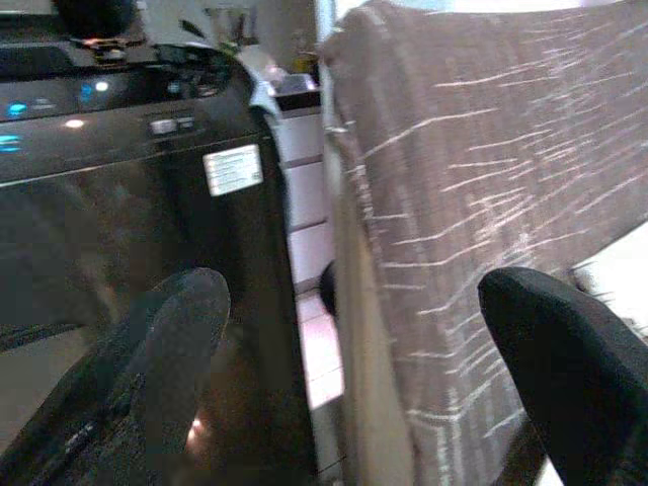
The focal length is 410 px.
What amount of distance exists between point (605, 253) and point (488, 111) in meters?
0.173

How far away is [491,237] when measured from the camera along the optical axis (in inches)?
11.50

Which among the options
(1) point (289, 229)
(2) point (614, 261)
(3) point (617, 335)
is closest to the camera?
(3) point (617, 335)

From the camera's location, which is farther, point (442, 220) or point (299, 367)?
point (299, 367)

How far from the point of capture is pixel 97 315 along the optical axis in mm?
429

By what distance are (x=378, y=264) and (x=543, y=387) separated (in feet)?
0.652

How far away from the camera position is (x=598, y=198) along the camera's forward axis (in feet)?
1.186

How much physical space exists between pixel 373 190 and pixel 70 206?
29.3cm

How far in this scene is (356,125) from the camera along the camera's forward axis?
26.3cm

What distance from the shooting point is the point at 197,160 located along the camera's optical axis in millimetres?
441

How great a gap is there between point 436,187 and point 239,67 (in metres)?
0.350

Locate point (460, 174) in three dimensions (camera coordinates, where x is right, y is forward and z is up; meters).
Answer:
(0.089, 0.271, 0.046)

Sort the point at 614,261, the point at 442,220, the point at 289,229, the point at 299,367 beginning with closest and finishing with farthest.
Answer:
the point at 442,220, the point at 614,261, the point at 289,229, the point at 299,367

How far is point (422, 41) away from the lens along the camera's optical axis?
0.261 m

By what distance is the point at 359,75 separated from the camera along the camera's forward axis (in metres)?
0.253

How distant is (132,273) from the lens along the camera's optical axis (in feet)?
1.427

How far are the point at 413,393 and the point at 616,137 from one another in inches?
11.63

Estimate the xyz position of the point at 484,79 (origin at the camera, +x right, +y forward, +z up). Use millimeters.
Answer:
(113, 291, 118)

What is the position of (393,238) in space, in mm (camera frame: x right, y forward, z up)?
(43, 264, 4)

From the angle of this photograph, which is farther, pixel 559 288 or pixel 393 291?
pixel 393 291

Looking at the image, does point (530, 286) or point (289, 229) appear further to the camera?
point (289, 229)

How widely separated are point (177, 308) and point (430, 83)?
0.767ft

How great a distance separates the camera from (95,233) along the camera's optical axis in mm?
403
